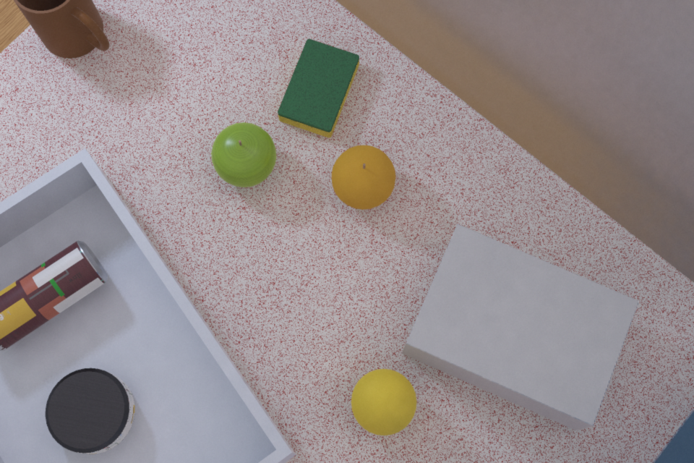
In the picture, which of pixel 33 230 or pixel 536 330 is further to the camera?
pixel 33 230

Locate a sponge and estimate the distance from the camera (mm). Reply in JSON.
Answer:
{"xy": [319, 88], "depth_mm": 1053}

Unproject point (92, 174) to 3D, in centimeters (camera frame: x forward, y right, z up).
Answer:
(97.4, -26.3, 5.9)

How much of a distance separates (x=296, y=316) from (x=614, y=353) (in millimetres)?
330

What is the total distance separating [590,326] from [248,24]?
20.42 inches

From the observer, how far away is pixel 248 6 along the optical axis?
3.631 feet

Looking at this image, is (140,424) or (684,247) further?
(684,247)

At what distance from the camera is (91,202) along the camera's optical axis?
1041 millimetres

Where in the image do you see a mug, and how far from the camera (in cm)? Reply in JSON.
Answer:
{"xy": [66, 25], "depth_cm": 101.9}

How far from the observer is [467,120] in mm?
1070

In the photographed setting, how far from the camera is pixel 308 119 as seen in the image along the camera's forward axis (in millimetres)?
1044

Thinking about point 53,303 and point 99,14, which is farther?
point 99,14

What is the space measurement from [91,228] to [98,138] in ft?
0.35

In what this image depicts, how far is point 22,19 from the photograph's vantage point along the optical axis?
2.03 m

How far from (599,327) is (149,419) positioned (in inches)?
18.52

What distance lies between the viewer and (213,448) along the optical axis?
0.97m

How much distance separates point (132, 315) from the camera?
1.01 metres

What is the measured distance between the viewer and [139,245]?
95.4 centimetres

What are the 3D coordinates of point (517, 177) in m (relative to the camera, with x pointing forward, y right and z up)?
(1.052, 0.191, 0.060)
